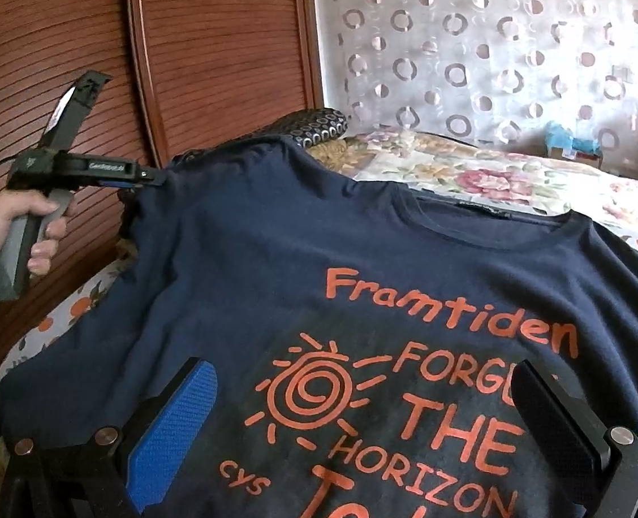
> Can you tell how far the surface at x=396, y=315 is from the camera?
It's roughly 19.2 centimeters from the lens.
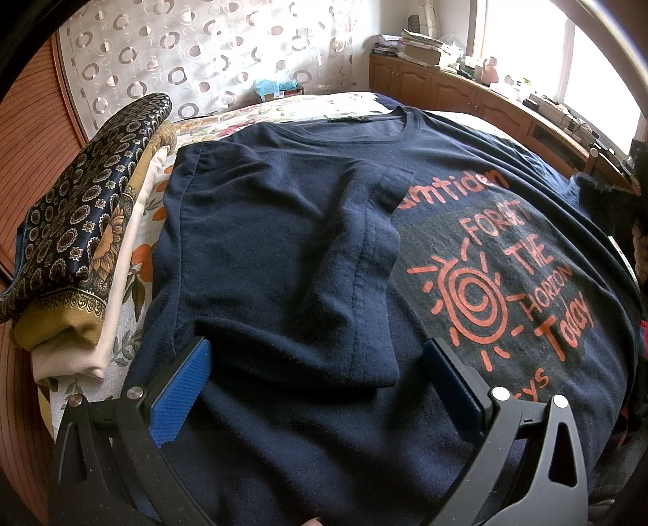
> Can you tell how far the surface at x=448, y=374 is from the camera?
It's roughly 8.2 centimeters from the lens.
